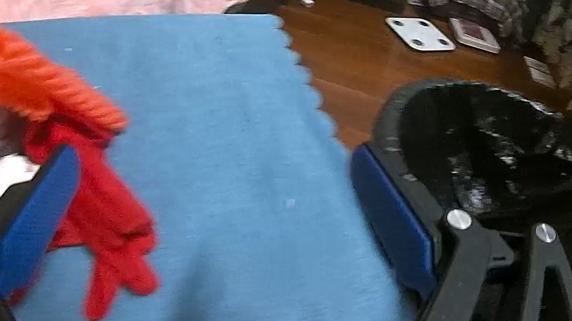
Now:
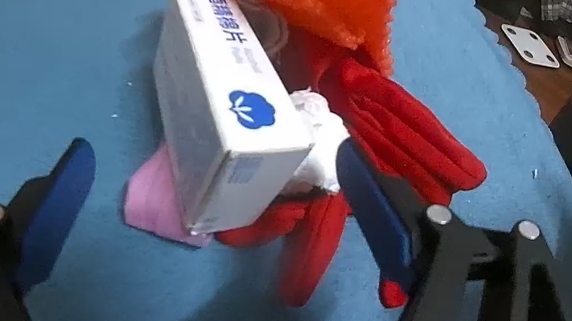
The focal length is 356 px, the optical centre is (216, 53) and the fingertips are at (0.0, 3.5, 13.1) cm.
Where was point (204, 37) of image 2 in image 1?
out of view
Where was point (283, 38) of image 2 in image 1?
[2, 116]
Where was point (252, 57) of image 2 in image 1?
out of view
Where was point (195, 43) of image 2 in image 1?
out of view
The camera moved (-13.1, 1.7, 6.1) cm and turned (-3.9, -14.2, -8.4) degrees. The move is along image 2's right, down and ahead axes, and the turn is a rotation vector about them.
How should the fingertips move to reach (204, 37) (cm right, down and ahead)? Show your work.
In image 1: out of view, so can't triangulate
Depth by eye ≈ 14.3 cm
Right of the camera = (x − centre x) × depth / focal length = (204 − 216) × 14.3 / 356 = -0.5 cm
Down from the camera = (y − centre y) × depth / focal length = (37 − 53) × 14.3 / 356 = -0.6 cm
Offset = (right, down, depth) − fingertips = (-0.5, -0.6, 14.3) − (0.0, 3.5, 13.1) = (-0.5, -4.1, 1.2) cm
Between the fingers? no
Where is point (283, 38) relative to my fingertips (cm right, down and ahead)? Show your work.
In image 1: (2, 116)
Lens distortion: too large to triangulate
Depth by eye ≈ 18.0 cm
Right of the camera = (x − centre x) × depth / focal length = (283 − 216) × 18.0 / 356 = 3.4 cm
Down from the camera = (y − centre y) × depth / focal length = (38 − 53) × 18.0 / 356 = -0.8 cm
Offset = (right, down, depth) − fingertips = (3.4, -0.8, 18.0) − (0.0, 3.5, 13.1) = (3.4, -4.3, 4.9) cm
Between the fingers? no
